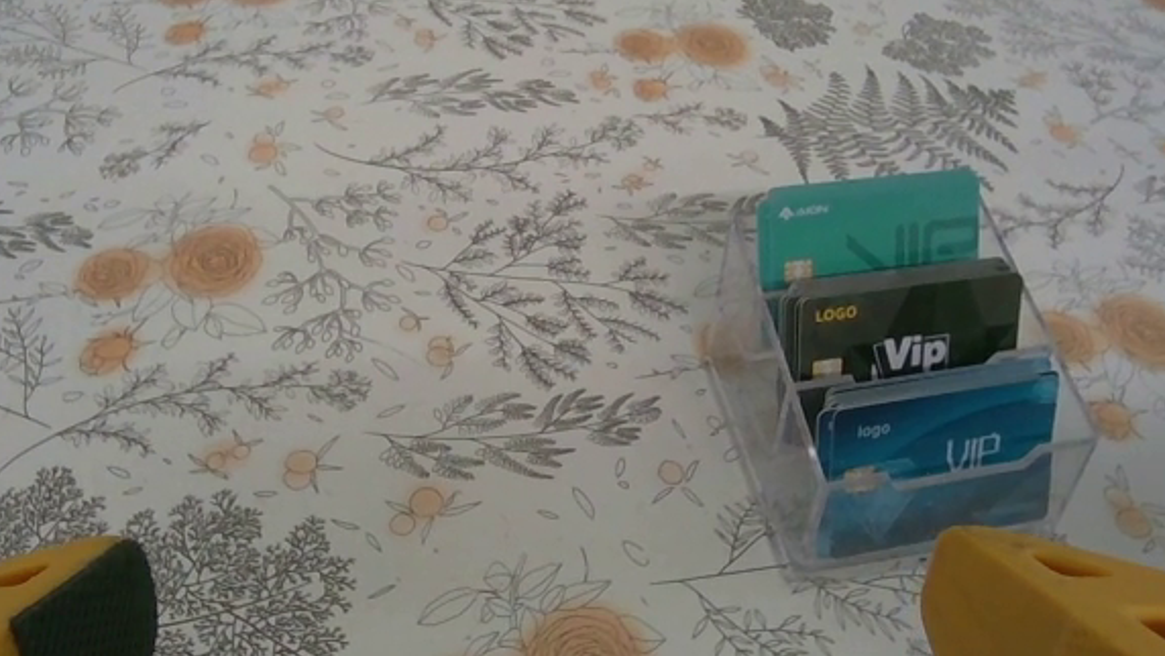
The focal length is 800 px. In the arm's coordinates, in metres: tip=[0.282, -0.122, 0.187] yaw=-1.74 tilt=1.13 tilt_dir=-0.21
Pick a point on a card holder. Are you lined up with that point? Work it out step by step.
Card holder: pixel (860, 518)
Going straight down, the gripper lands: below the picture
Gap right in the picture ~ 0.122 m
Gap up in the picture ~ 0.074 m
Picture right, in the arm's axes = (cos(yaw), sin(yaw)) = (cos(-1.74), sin(-1.74)) = (-0.168, -0.986)
Picture up, in the arm's axes = (-sin(yaw), cos(yaw)) = (0.986, -0.168)
Move = gap right * picture right + gap up * picture up = 0.122 * (-0.168, -0.986) + 0.074 * (0.986, -0.168) = (0.052, -0.133) m
Goal = tip + move = (0.282, -0.122) + (0.052, -0.133) = (0.334, -0.255) m
Distance to move = sqrt(0.052**2 + (-0.133)**2) = 0.143 m
Lined up (within 0.02 m)? 0.143 >= 0.02, so no
